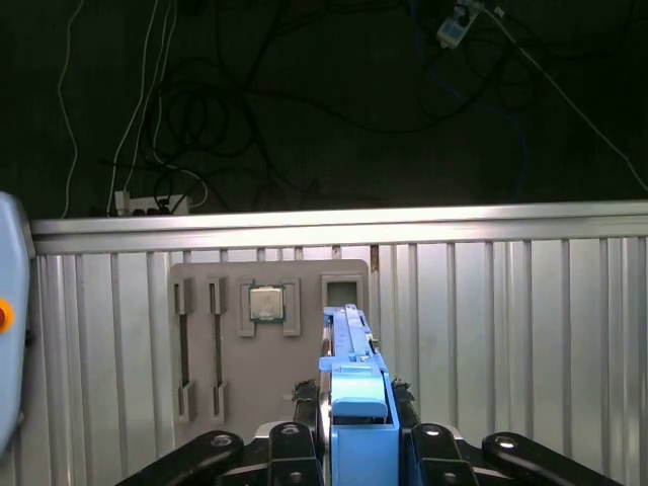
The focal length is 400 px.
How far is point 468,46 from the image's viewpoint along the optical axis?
1208 millimetres

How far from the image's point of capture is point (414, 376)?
424mm

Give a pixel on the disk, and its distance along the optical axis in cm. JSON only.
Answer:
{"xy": [351, 345], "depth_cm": 17.6}

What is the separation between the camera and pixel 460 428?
42.3 cm

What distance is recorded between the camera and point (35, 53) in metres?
1.27

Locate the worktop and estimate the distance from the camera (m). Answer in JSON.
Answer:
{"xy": [506, 305], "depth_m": 0.419}

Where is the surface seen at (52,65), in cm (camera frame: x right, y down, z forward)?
(-87.3, -58.7, 127.2)

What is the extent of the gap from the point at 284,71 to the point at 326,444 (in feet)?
4.15

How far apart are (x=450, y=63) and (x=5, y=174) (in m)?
1.46

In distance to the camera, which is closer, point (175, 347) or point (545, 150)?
point (175, 347)

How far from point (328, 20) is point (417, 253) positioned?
1062 mm

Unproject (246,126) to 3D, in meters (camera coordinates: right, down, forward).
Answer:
(-0.240, -0.379, 1.244)

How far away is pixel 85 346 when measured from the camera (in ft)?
1.42

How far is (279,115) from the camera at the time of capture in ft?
4.06

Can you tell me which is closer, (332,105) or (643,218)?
(643,218)

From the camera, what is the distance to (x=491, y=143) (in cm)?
122.3

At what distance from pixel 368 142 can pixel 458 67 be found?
35.6cm

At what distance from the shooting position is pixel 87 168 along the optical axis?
127.6 cm

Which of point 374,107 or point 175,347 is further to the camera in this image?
point 374,107
